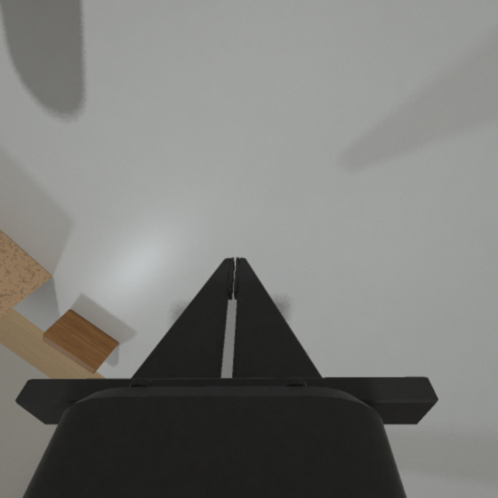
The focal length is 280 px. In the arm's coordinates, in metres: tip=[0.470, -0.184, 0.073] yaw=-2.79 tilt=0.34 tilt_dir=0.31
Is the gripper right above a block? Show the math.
Block: at (80, 341)
Going straight down, the gripper lands at: (257, 224)
Gap right in the picture ≈ -0.178 m
Gap up in the picture ≈ -0.157 m
Picture right, in the arm's axes = (cos(yaw), sin(yaw)) = (cos(-2.79), sin(-2.79)) = (-0.939, -0.344)
Picture up, in the arm's axes = (-sin(yaw), cos(yaw)) = (0.344, -0.939)
Move = gap right × picture right + gap up × picture up = -0.178 × (-0.939, -0.344) + (-0.157) × (0.344, -0.939) = (0.113, 0.209) m
Target = tip + move = (0.470, -0.184) + (0.113, 0.209) = (0.583, 0.025) m
Length of the move = √(0.113² + 0.209²) = 0.238 m
Lined up (within 0.02 m)? 0.238 ≥ 0.02, so no
